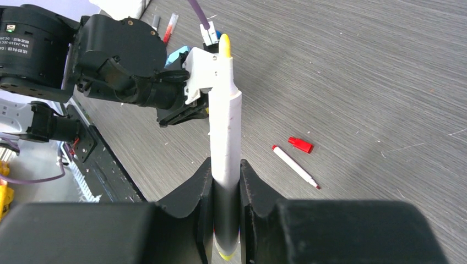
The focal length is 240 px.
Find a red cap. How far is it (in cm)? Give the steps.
Location: (300, 144)
Edges: (288, 138), (311, 149)
Size in pixels = sqrt((311 - 288)^2 + (149 - 138)^2) = 25 px
Actual size ≈ 3.4 cm
Distance from the camera = focal length * actual size / size in pixels = 240 * 3.4 / 25 = 32.6 cm
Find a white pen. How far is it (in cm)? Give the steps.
Location: (282, 155)
Edges: (272, 146), (319, 188)
Size in pixels = sqrt((319 - 272)^2 + (188 - 146)^2) = 63 px
Actual size ≈ 8.7 cm
Distance from the camera = focal length * actual size / size in pixels = 240 * 8.7 / 63 = 33.1 cm
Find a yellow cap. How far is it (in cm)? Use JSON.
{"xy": [224, 41], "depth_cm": 8.7}
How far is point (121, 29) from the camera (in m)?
0.208
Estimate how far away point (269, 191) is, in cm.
9.1
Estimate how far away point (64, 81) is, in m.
0.242
